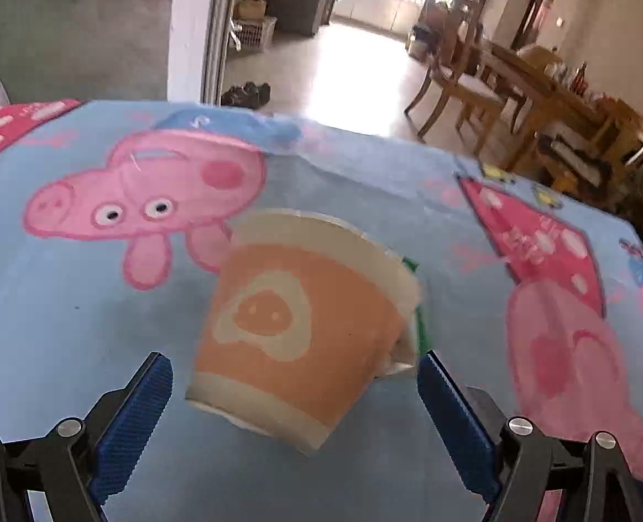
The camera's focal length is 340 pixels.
Q: Compared with the point at <74, 381>, is the point at <549, 173> closer to the camera?
A: no
Q: Going by depth from the camera, is the point at <325, 228> the nearer one relative to the point at <455, 289>?
A: yes
Q: What is the depth value of the point at <527, 328>? Round it.
A: Depth: 22 cm.
